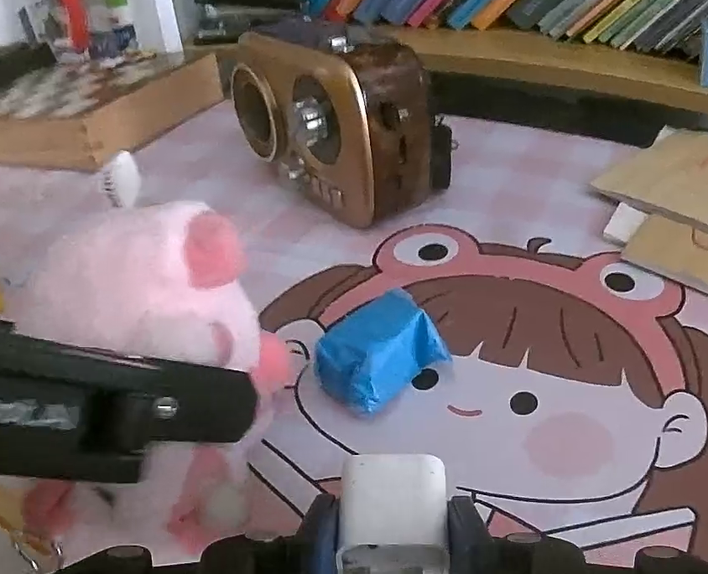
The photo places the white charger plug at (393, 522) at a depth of 4.8in.
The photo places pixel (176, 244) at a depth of 5.8in.
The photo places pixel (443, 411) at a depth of 8.3in.
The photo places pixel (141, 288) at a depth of 5.6in.
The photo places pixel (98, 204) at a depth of 15.2in.
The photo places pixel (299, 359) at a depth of 9.5in.
